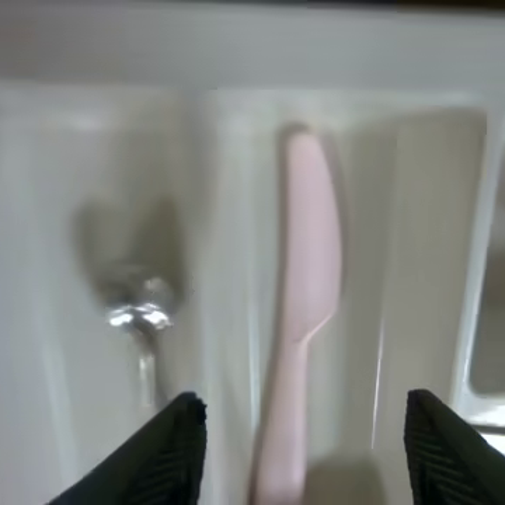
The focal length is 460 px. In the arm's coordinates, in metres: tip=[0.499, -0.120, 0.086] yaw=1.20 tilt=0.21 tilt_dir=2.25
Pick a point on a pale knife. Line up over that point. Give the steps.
Pale knife: pixel (300, 281)
Where the gripper would land: (283, 279)
Gap right in the image ≈ 0.007 m
Gap up in the image ≈ -0.002 m
Image right, in the arm's axes = (cos(yaw), sin(yaw)) = (cos(1.20), sin(1.20)) = (0.362, 0.932)
Image up, in the arm's axes = (-sin(yaw), cos(yaw)) = (-0.932, 0.362)
Move = gap right × image right + gap up × image up = 0.007 × (0.362, 0.932) + (-0.002) × (-0.932, 0.362) = (0.004, 0.006) m
New position = tip + move = (0.499, -0.120) + (0.004, 0.006) = (0.503, -0.114) m
Distance to move = √(0.004² + 0.006²) = 0.007 m
Lined up before the move (within 0.02 m)? 0.007 < 0.02, so yes
